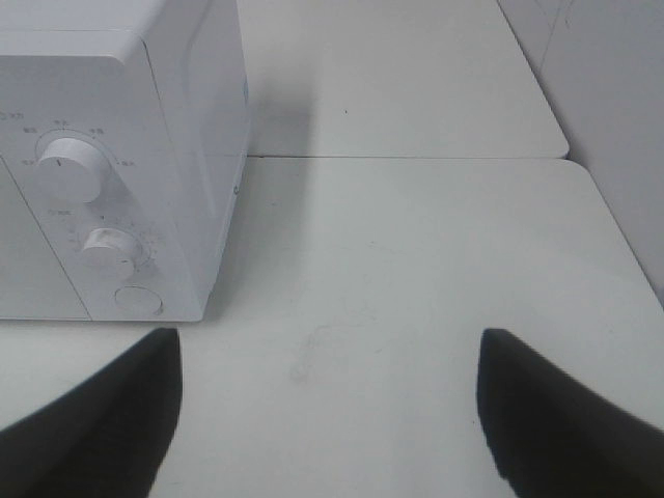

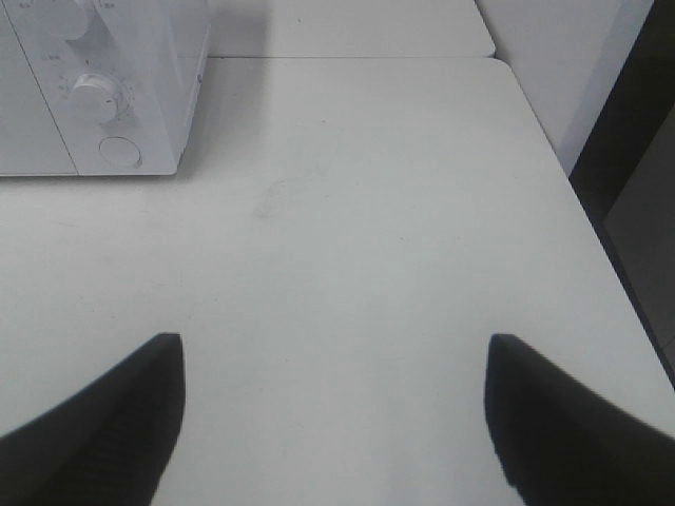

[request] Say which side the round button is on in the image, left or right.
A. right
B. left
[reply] B
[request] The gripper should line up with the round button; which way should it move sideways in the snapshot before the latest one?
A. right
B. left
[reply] B
